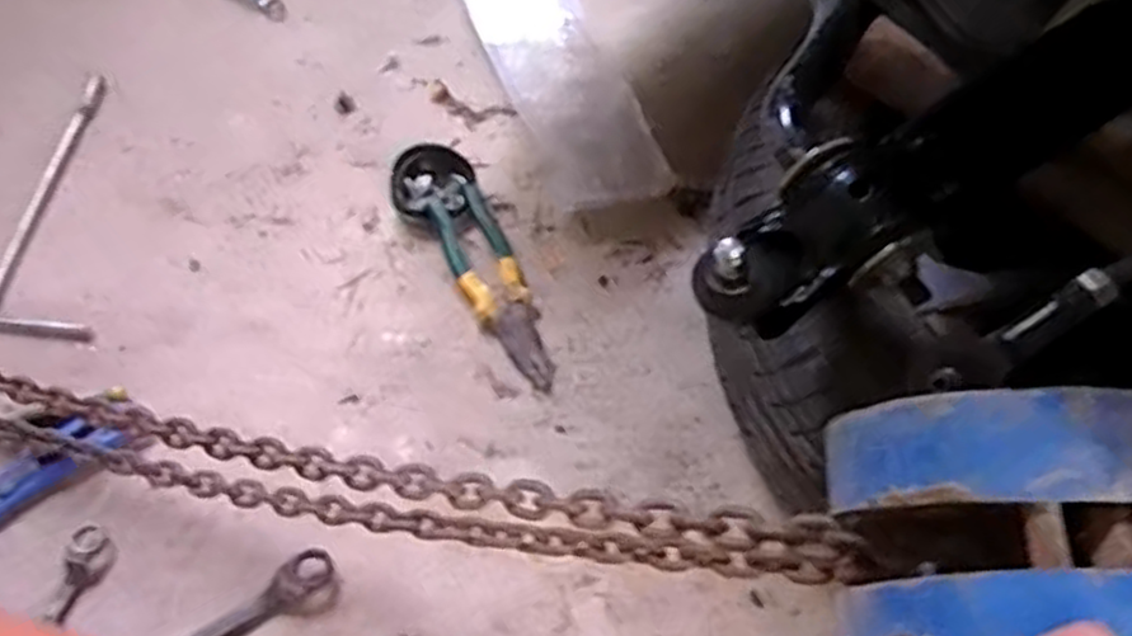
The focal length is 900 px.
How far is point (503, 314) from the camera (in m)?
0.754
